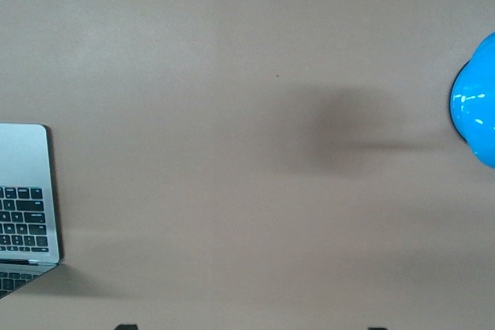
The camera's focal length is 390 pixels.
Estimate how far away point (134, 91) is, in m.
0.543
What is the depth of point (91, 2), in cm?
51.8
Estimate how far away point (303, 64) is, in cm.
53.2
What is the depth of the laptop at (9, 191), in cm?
54.2
